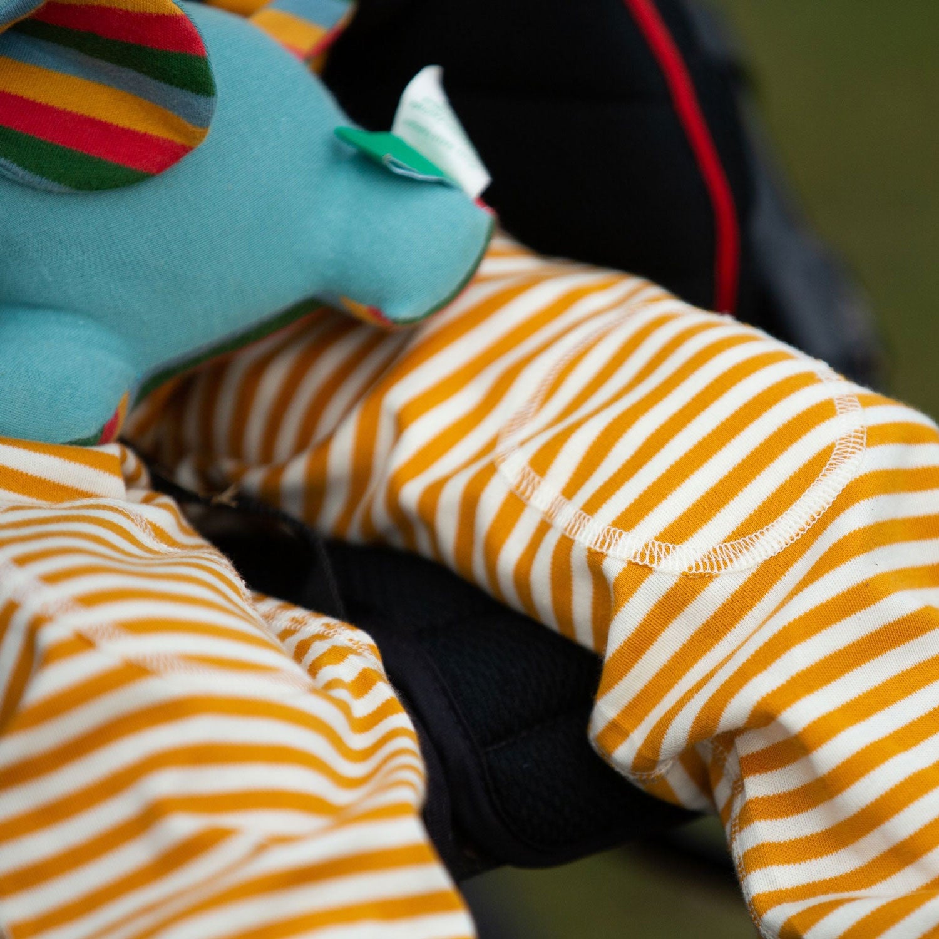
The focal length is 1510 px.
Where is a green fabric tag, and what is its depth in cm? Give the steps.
Location: (392, 154)
Endpoints: (336, 128), (456, 184)
Size in pixels = √((456 - 336)² + (184 - 128)²) = 132 px
Real size ≈ 3.1 cm
Depth = focal length × real size / size in pixels = 1510 × 3.1 / 132 = 35.5 cm
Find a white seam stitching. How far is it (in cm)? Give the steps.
Location: (670, 551)
Endpoints: (503, 478), (839, 492)
Size in pixels = √((839 - 503)² + (492 - 478)²) = 336 px
Real size ≈ 7.4 cm
Depth = focal length × real size / size in pixels = 1510 × 7.4 / 336 = 33.3 cm
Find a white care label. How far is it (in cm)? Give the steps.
Location: (439, 131)
Endpoints: (409, 82), (477, 195)
Size in pixels = √((477 - 409)² + (195 - 82)²) = 132 px
Real size ≈ 3.3 cm
Depth = focal length × real size / size in pixels = 1510 × 3.3 / 132 = 37.8 cm
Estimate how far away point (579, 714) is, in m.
0.361
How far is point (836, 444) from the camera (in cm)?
33.3
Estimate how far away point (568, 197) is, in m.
0.399
